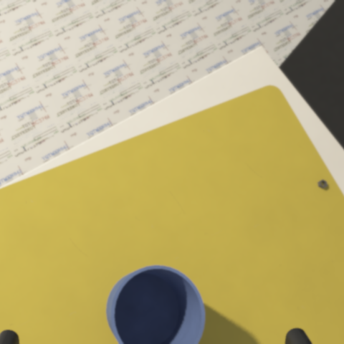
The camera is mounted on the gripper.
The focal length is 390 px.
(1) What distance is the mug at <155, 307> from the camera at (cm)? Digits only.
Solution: 42.4
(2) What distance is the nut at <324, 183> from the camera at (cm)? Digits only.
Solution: 51.4
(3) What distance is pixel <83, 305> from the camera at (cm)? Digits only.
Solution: 41.2
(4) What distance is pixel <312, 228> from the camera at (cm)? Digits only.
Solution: 49.5
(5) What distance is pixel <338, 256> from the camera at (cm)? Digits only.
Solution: 49.0
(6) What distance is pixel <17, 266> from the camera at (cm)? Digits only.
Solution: 40.9
